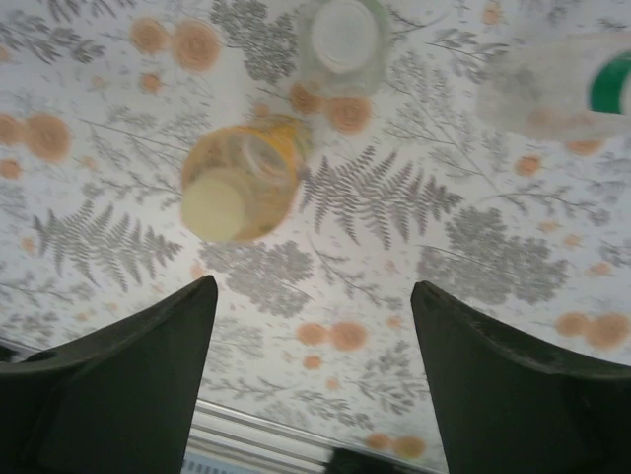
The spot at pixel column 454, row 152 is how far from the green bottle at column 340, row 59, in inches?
7.8 inches or so.
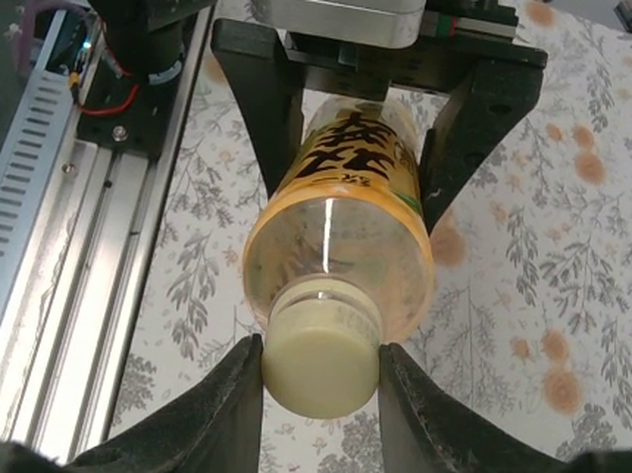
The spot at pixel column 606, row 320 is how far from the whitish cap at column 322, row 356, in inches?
20.2 inches or so.
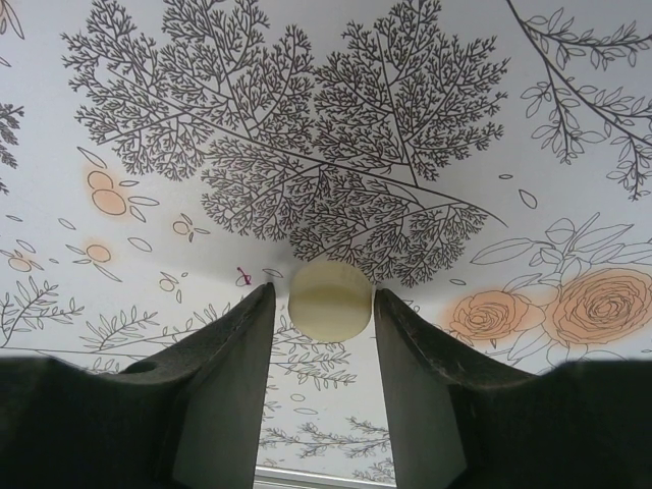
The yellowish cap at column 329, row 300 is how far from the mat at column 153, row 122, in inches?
3.1 inches or so.
